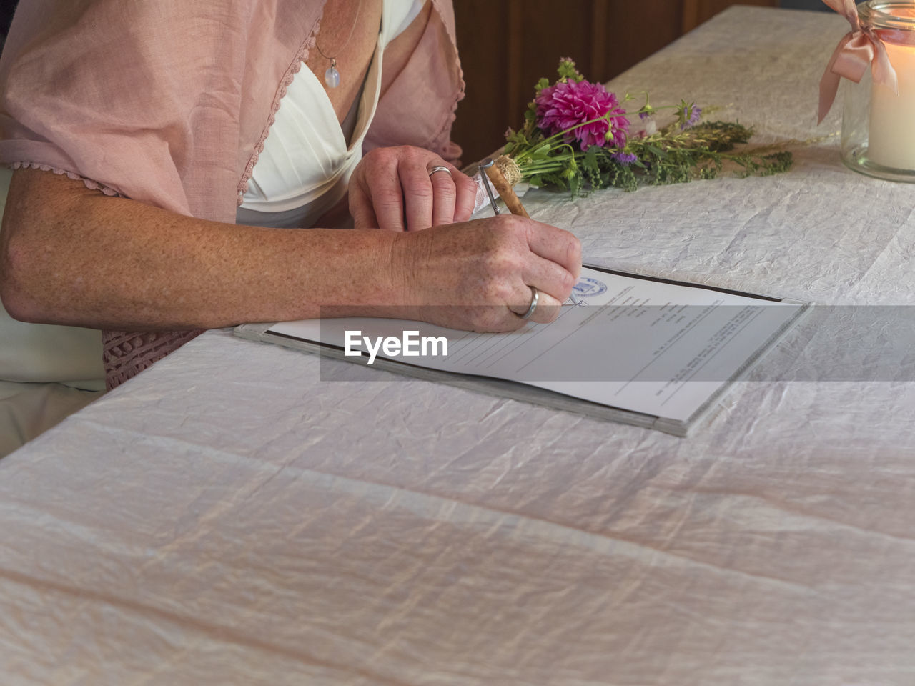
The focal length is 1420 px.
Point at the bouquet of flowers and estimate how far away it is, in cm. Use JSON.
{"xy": [606, 143], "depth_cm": 95.8}
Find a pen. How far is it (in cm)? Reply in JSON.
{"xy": [507, 198], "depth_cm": 82.6}
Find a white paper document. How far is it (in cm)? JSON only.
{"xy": [588, 344], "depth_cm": 71.9}
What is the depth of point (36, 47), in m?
0.75
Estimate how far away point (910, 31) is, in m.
0.90
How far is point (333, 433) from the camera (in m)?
0.66
